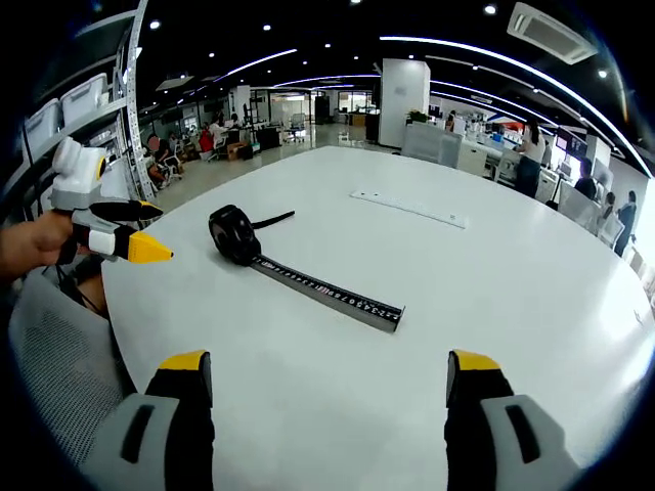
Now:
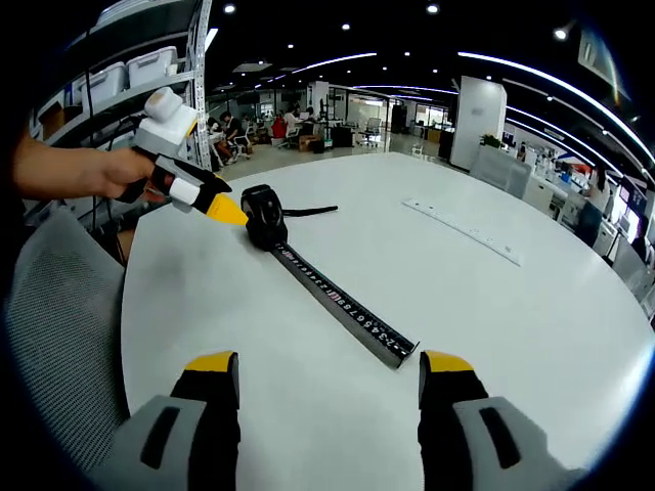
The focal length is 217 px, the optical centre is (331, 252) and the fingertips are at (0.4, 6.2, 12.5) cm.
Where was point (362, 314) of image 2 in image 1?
[352, 298]
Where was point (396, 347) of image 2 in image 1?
[388, 315]
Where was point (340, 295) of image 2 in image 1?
[327, 287]
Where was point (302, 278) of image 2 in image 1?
[289, 282]
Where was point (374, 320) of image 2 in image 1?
[363, 300]
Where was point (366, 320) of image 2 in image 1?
[357, 302]
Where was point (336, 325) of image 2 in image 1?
[331, 313]
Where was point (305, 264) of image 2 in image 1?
[287, 269]
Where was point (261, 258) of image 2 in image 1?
[242, 274]
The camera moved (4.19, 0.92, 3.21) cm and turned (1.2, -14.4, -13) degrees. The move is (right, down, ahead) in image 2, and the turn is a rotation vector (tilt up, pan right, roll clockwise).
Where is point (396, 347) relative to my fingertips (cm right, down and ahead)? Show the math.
Match in image 1: (388, 315)
Lens distortion: too large to triangulate
Estimated depth ≈ 17.6 cm
Right of the camera ≈ 5.9 cm
Down from the camera ≈ 8.5 cm
Offset = (right, down, depth) - fingertips = (5.9, 8.5, 17.6) - (0.4, 6.2, 12.5) = (5.5, 2.3, 5.1) cm
Is that point where the fingertips would close? no
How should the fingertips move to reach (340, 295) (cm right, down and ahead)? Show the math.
Match in image 1: (327, 287)
Lens distortion: small
Corrected for the turn = (327, 287) rotated by (-1.2, 14.4, 13) degrees = (373, 297)
Parallax in x = 373 - 340 = 33 px
Pixels from centre = 373 - 331 = 42 px
Depth = (focal length × move right - pixels from centre × move ahead) / parallax = (217 × 4.19 - 42 × 3.21) / 33 = (909.23 - 134.82) / 33 = 774.41 / 33 = 23.5 cm
Right of the camera = (x - centre x) × depth / focal length = (340 - 331) × 23.5 / 217 = 1.0 cm
Down from the camera = (y - centre y) × depth / focal length = (295 - 252) × 23.5 / 217 = 4.7 cm
Offset = (right, down, depth) - fingertips = (1.0, 4.7, 23.5) - (0.4, 6.2, 12.5) = (0.6, -1.5, 11.0) cm
Is that point where the fingertips would close? no
